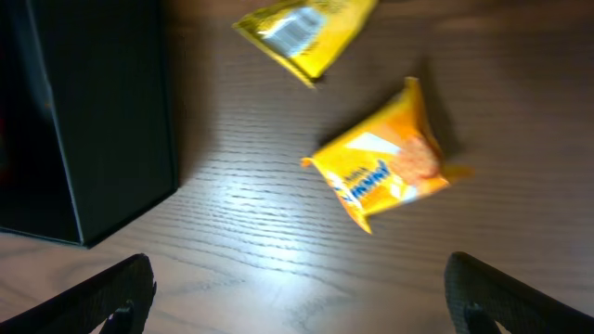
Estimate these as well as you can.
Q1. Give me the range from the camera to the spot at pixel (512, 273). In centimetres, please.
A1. Approximately 18.9 cm.

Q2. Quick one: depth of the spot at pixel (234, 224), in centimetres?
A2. It's 22.4 cm away.

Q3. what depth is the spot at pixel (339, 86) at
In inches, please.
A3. About 7.0 in.

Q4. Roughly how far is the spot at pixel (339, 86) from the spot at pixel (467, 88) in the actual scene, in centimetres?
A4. Approximately 7.0 cm.

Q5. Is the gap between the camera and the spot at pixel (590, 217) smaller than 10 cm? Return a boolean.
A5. false

